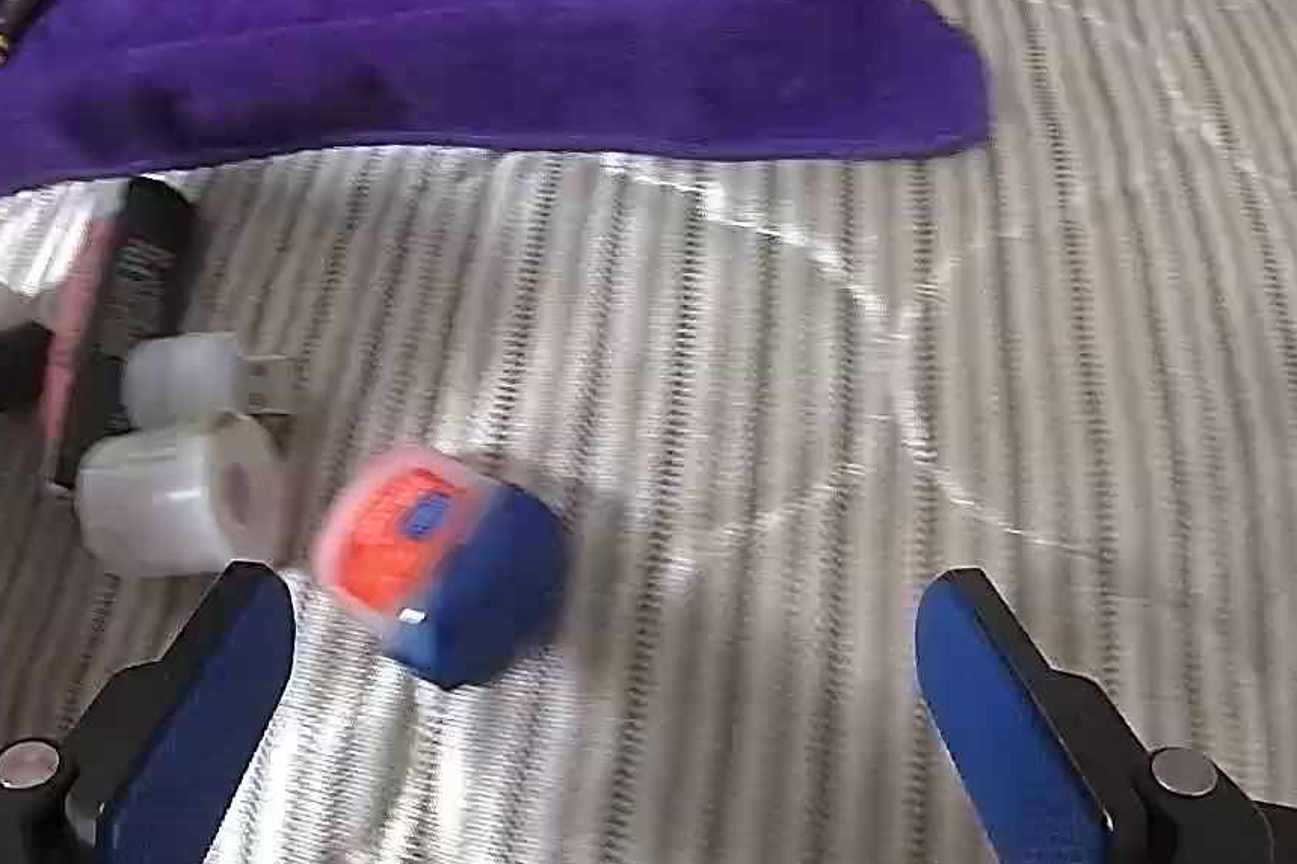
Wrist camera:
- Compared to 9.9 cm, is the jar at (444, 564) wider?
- no
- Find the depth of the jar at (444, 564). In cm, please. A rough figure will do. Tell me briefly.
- Along the camera's viewing axis, the jar at (444, 564) is 14 cm out.
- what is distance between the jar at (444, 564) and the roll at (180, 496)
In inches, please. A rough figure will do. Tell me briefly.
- The jar at (444, 564) and the roll at (180, 496) are 2 in apart.
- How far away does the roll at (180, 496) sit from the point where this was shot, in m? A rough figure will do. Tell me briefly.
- The roll at (180, 496) has a depth from the camera of 0.15 m.
